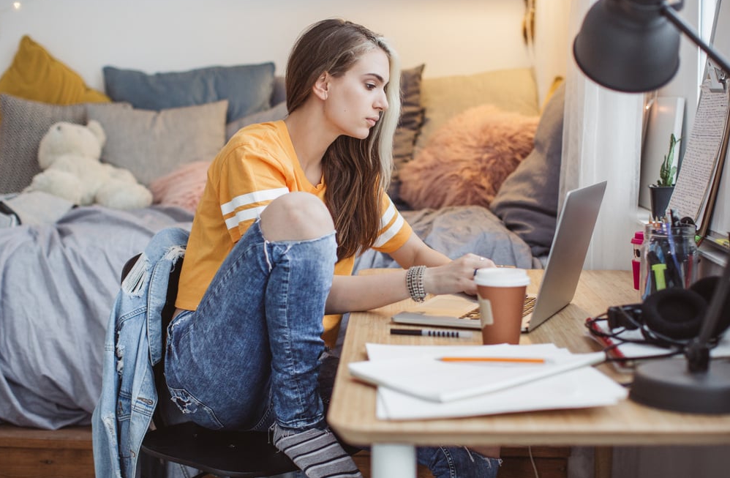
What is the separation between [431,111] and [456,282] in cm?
173

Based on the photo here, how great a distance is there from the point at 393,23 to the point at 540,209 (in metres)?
1.26

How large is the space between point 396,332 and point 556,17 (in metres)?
1.80

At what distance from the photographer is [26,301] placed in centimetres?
186

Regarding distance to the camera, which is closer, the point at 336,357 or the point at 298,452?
the point at 298,452

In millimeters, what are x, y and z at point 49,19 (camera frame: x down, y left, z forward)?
(-866, 1244, 3043)

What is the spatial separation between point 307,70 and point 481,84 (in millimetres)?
1434

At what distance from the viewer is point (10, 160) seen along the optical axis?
2.75m

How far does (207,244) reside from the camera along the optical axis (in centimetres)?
133

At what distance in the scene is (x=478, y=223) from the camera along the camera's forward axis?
2.08 metres

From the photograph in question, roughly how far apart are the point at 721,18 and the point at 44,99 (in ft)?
8.09

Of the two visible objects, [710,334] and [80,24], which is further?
[80,24]

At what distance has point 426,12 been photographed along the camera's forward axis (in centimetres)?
299

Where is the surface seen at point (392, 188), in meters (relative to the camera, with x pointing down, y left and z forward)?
(-0.17, -0.09, 2.61)

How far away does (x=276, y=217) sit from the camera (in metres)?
1.06

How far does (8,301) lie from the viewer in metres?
1.86

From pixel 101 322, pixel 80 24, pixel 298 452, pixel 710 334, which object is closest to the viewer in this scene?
pixel 710 334

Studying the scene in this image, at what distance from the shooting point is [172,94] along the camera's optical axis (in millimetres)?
2909

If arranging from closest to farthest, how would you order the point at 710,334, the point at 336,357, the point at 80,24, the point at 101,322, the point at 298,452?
the point at 710,334, the point at 298,452, the point at 336,357, the point at 101,322, the point at 80,24

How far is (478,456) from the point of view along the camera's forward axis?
1.20 meters

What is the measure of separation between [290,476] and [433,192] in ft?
4.14

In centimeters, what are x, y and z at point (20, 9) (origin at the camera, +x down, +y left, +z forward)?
(-90, 136, 304)

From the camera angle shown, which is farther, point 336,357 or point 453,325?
point 336,357
